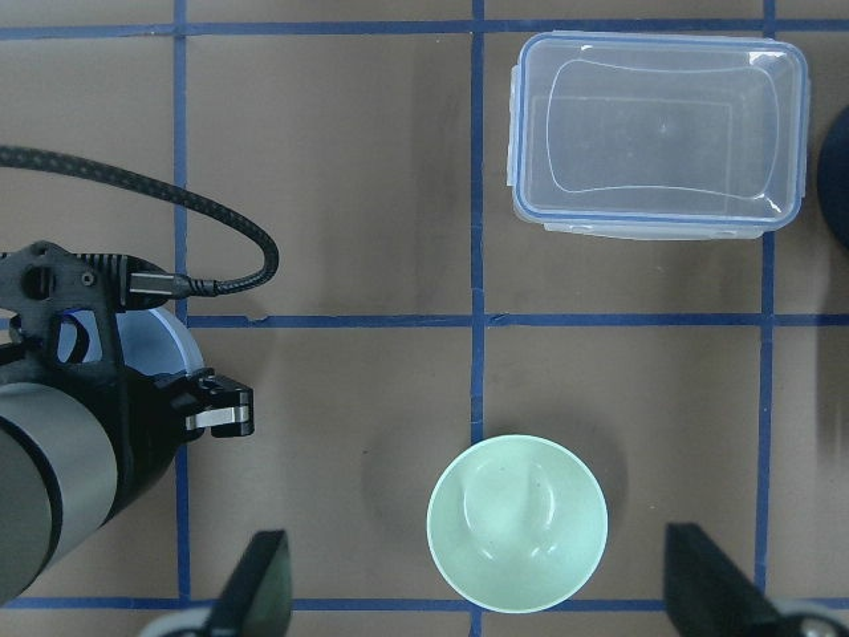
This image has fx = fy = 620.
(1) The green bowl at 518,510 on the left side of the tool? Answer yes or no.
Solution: No
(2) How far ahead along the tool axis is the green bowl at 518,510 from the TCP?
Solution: 0.329m forward.
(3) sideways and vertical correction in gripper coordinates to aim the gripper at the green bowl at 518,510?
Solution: 0.061m right, then 0.135m down.
